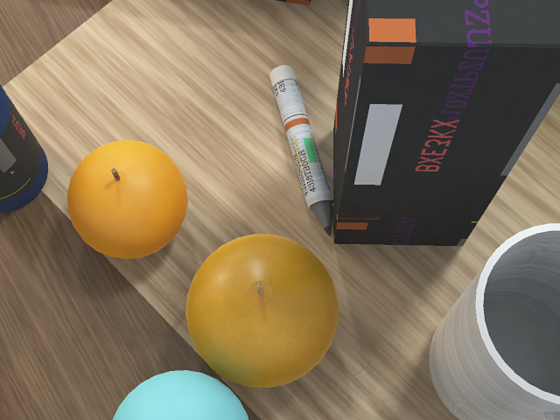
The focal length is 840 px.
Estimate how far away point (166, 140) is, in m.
0.48
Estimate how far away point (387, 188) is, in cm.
37.8
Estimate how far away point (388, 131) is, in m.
0.32
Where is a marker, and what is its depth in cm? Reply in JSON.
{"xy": [303, 144], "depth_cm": 46.0}
